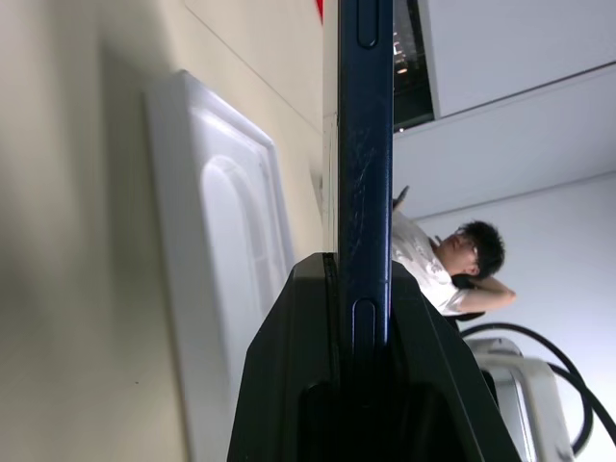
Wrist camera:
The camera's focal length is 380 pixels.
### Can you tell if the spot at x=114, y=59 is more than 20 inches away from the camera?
no

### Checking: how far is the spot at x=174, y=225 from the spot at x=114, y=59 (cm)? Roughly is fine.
8 centimetres

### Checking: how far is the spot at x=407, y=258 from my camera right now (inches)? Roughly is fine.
44 inches

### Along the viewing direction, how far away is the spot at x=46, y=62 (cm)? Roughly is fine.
13 centimetres

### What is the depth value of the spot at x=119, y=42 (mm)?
171 millimetres

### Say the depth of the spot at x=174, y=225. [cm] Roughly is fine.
17 centimetres

